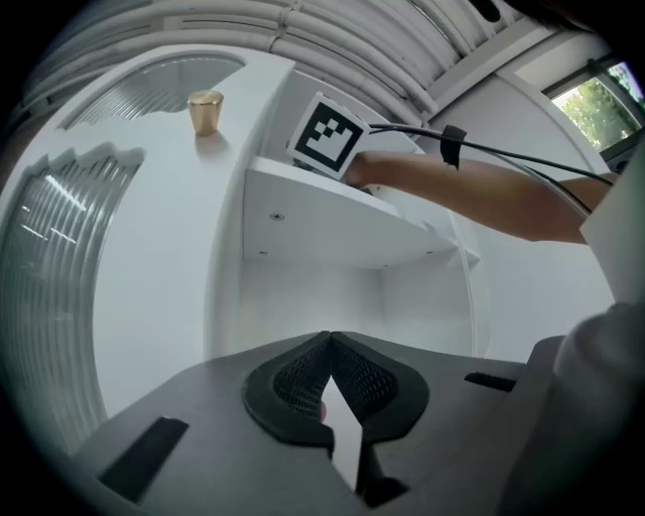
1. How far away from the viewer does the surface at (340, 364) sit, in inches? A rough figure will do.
Roughly 3 inches.
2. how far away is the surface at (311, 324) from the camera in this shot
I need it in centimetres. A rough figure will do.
Roughly 33 centimetres from the viewpoint.
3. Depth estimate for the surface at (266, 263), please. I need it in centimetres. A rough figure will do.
32 centimetres from the camera.
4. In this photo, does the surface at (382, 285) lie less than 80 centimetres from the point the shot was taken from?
Yes.
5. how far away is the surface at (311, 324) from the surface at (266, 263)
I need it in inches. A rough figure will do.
Roughly 7 inches.
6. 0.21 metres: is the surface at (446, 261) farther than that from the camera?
Yes.
